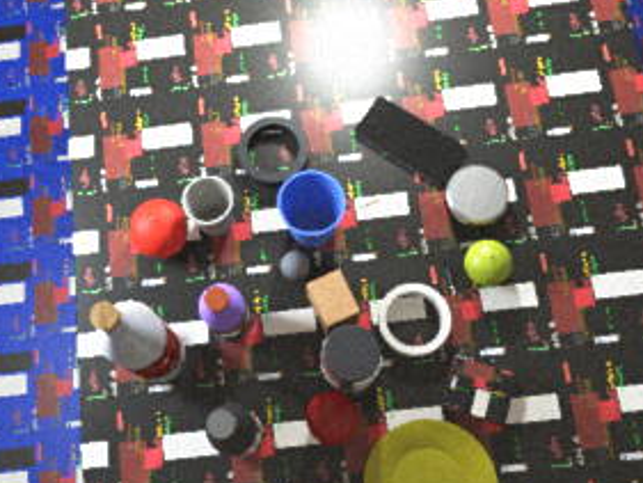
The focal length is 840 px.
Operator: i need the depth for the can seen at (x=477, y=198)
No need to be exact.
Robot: 1179 millimeters
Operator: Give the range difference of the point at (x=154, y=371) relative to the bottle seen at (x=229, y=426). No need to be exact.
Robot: 149 millimeters
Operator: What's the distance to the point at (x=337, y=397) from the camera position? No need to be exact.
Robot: 1090 millimeters
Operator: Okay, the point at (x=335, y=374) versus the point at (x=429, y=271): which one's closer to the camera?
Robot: the point at (x=335, y=374)
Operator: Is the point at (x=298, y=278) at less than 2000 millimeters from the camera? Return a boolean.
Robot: true
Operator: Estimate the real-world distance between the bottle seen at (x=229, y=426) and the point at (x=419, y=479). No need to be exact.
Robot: 321 millimeters
